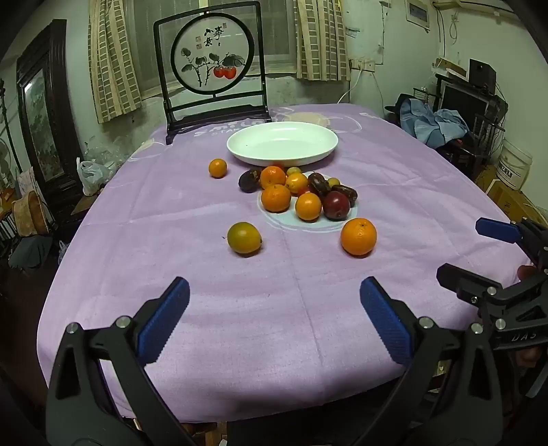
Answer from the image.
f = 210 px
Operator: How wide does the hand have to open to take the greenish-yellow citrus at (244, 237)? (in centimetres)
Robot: ~4.4 centimetres
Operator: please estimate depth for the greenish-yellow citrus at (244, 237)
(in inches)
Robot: ~9.5 inches
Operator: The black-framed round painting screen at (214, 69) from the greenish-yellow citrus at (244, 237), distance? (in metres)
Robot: ~0.607 metres
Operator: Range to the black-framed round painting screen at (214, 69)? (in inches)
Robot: ~21.3 inches
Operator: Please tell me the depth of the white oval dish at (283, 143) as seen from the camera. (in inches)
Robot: ~19.8 inches
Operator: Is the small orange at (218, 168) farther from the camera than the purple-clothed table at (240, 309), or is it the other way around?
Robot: The small orange
